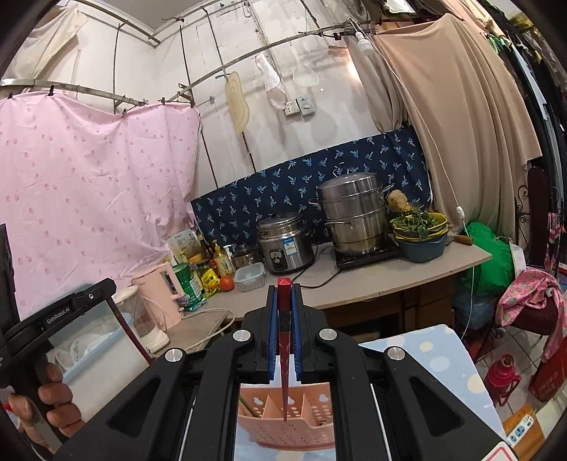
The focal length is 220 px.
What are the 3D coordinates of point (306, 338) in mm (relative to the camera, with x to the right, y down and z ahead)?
(8, 37, 76)

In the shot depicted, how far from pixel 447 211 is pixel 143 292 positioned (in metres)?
1.461

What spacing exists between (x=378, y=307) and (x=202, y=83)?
172.8 cm

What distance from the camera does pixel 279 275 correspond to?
1063 mm

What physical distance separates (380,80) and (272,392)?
140.4cm

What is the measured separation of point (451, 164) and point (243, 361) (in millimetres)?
1252

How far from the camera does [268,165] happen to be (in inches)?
51.42

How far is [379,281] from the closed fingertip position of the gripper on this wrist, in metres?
0.690

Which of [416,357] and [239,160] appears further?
[239,160]

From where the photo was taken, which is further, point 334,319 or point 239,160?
point 239,160

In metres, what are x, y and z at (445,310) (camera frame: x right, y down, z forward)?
(0.733, 0.329, 0.765)

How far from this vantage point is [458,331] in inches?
33.05

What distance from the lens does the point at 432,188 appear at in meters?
0.943

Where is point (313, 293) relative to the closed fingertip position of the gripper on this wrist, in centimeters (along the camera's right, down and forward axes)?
(10.7, 16.8, 67.4)

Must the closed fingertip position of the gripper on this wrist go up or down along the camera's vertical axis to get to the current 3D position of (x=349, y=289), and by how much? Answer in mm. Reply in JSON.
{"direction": "down", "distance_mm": 145}

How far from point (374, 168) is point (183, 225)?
1190 millimetres

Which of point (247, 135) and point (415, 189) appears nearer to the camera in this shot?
point (415, 189)

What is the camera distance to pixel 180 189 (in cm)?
118.7

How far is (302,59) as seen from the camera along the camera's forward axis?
107.2 cm

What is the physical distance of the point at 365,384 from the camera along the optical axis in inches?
1.92

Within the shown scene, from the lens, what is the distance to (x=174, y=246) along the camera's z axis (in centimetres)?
115.9

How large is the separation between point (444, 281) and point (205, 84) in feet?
5.973

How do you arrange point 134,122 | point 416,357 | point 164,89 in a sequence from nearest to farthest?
point 416,357
point 134,122
point 164,89

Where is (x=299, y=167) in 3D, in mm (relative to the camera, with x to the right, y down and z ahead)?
(81, -391, 1164)

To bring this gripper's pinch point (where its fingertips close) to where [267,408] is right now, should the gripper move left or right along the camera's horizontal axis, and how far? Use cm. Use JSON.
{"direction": "left", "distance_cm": 3.1}

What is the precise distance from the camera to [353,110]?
1130 millimetres

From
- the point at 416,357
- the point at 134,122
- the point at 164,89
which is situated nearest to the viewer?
the point at 416,357
